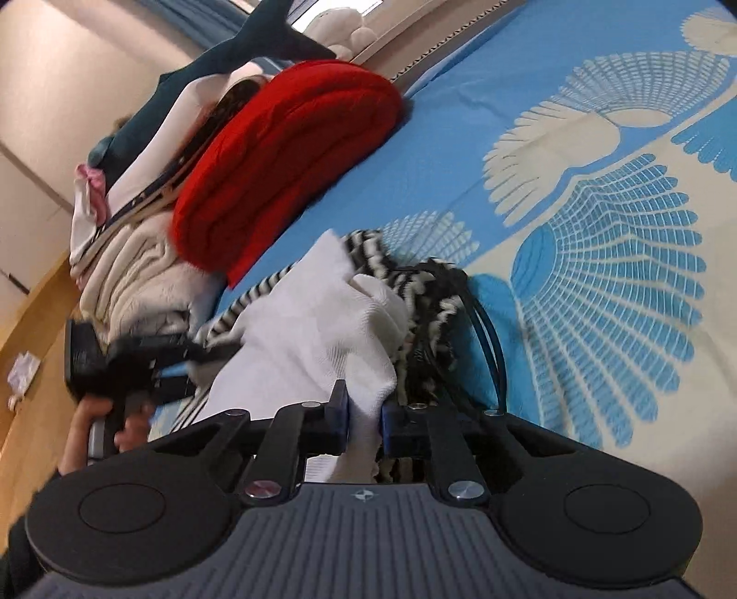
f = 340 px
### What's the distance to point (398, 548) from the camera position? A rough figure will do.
4 centimeters

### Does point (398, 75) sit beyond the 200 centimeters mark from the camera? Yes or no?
no

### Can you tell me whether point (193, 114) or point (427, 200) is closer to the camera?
point (427, 200)

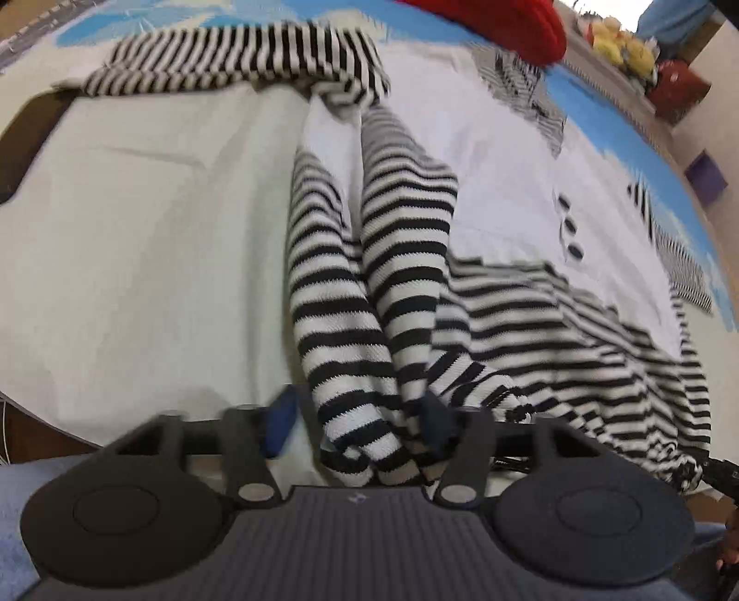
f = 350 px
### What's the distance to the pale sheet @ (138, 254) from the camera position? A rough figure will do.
19 centimeters

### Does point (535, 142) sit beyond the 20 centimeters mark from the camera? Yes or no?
yes

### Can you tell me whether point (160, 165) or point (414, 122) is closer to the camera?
point (160, 165)

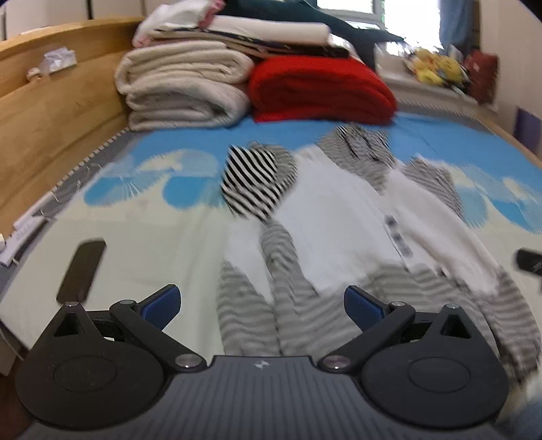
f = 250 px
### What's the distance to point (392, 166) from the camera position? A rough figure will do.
60 centimeters

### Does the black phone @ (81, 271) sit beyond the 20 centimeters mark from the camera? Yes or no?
yes

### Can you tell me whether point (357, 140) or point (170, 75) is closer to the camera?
point (357, 140)

